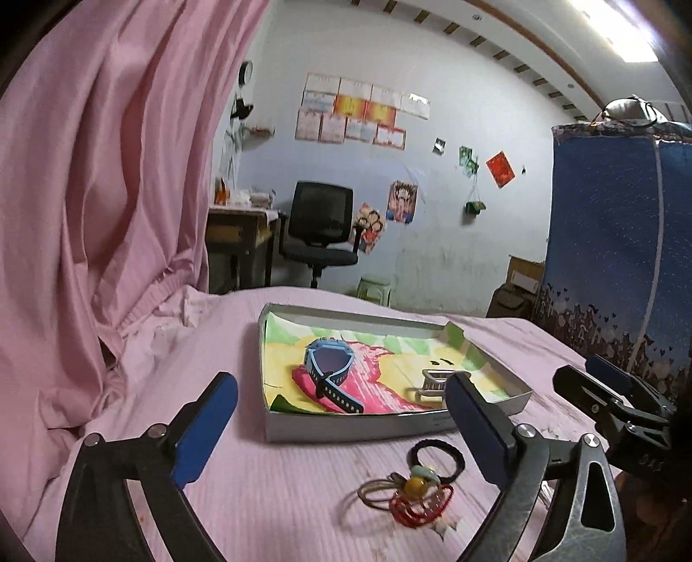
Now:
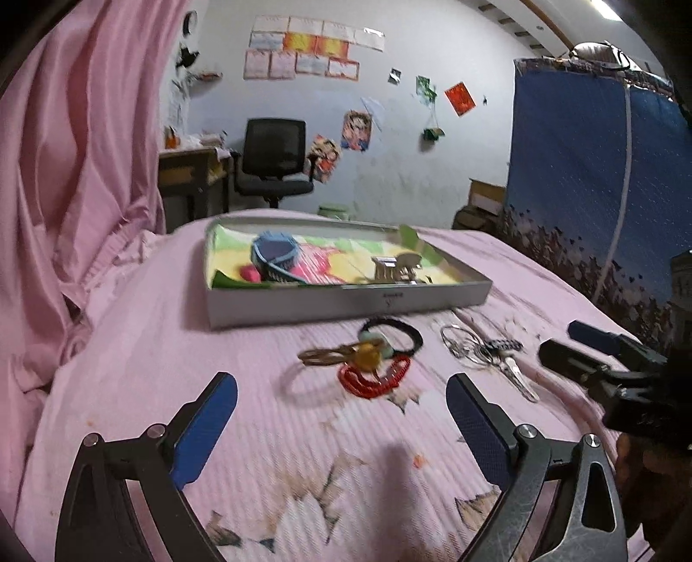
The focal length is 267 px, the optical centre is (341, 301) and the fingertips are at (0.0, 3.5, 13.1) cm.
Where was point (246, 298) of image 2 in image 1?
[306, 423]
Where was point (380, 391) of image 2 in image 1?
[425, 522]
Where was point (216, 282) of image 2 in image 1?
[277, 406]
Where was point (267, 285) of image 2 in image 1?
[328, 413]
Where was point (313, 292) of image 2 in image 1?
[370, 419]
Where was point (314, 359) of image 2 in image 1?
[369, 493]
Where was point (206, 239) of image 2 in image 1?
[258, 329]
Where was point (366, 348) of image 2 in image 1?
[417, 483]
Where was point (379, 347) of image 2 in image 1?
[429, 483]
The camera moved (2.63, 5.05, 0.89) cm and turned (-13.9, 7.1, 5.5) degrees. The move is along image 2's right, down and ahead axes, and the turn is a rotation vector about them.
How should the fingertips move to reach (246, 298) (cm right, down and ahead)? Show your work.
Same point in image 1: (306, 423)
Lens distortion: too large to triangulate
Depth by eye ≈ 18.7 cm
Right of the camera ≈ -6.9 cm
Down from the camera ≈ -0.2 cm
Offset = (right, down, depth) - fingertips = (-6.9, -0.2, 18.7) - (0.0, 3.5, 13.1) = (-6.9, -3.7, 5.6) cm
If I closed now, would that point be between the fingertips? no
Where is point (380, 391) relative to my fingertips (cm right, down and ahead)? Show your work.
Same point in image 1: (425, 522)
Lens distortion: too large to triangulate
Depth by eye ≈ 15.0 cm
Right of the camera ≈ 2.3 cm
Down from the camera ≈ 5.3 cm
Offset = (right, down, depth) - fingertips = (2.3, 5.3, 15.0) - (0.0, 3.5, 13.1) = (2.3, 1.8, 1.9) cm
If I closed now, would that point be between the fingertips? no
